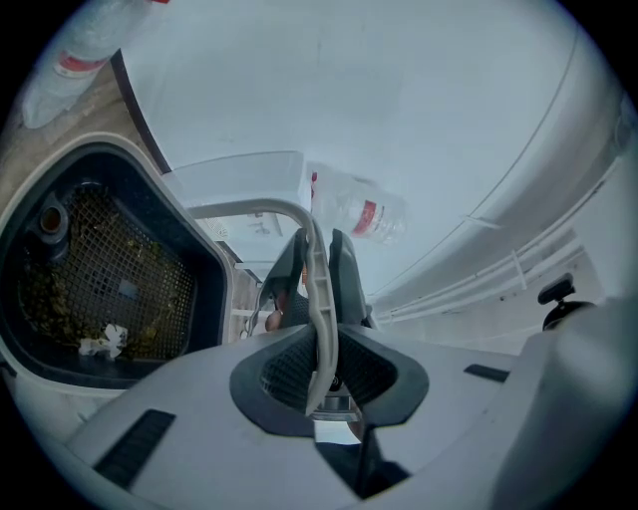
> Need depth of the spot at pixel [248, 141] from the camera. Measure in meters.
From the lens, the spot at pixel [248, 141] is about 0.475 meters away.
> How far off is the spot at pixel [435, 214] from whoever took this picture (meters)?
The spot at pixel [435, 214] lies at roughly 0.870 meters from the camera.
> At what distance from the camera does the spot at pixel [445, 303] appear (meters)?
The camera sees the spot at pixel [445, 303] at a depth of 1.918 meters.
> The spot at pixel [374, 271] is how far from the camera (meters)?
The distance between the lens and the spot at pixel [374, 271] is 1.790 meters.
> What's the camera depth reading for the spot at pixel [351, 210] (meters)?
From where the picture was taken, the spot at pixel [351, 210] is about 0.647 meters away.
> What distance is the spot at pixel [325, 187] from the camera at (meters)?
The distance between the lens and the spot at pixel [325, 187] is 0.620 meters.
